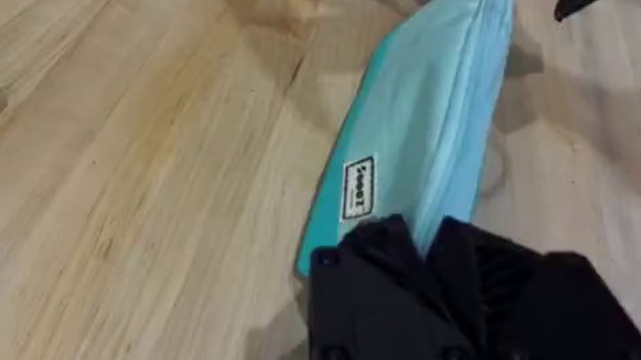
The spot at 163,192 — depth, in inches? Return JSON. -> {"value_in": 10.2}
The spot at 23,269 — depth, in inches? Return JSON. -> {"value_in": 8.6}
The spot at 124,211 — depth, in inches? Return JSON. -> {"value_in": 9.8}
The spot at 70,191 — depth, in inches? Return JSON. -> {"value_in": 9.7}
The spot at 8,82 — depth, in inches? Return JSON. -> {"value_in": 10.8}
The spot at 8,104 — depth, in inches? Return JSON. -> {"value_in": 10.5}
